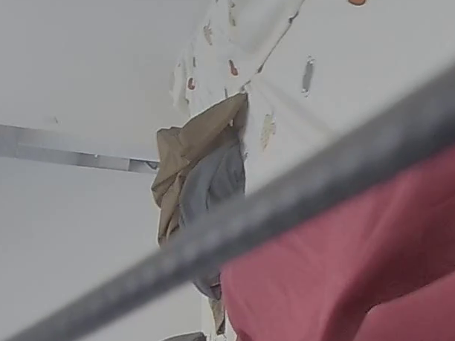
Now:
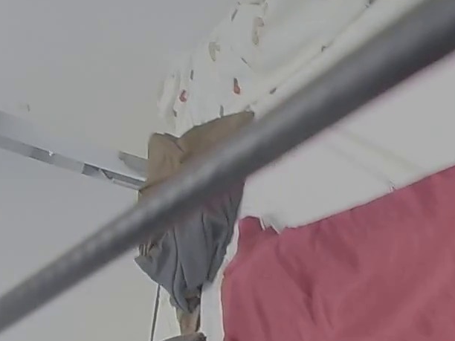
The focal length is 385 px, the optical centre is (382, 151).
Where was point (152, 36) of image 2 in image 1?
[153, 28]
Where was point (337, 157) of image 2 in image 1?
[304, 141]
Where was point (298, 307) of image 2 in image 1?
[278, 305]
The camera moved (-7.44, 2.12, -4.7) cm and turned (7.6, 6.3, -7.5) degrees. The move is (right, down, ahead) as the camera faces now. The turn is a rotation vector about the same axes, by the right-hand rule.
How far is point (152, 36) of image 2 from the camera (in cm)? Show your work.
Same point in image 1: (153, 28)
Lens distortion: too large to triangulate
Depth by eye ~ 122.9 cm
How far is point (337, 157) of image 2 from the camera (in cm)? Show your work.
Same point in image 1: (304, 141)
Lens distortion: small
With the camera's turn undone = (304, 141) rotated by (-7.6, -6.3, 7.5) degrees = (257, 179)
Disparity in x = 257 - 337 = -80 px
Pixels from centre = 257 - 382 = -125 px
Depth = (focal length * move right - pixels from centre * move ahead) / disparity = (385 * (-7.44) - (-125) * (-4.7)) / (-80) = (-2864.4 - 587.5) / (-80) = -3451.9 / (-80) = 43.1 cm
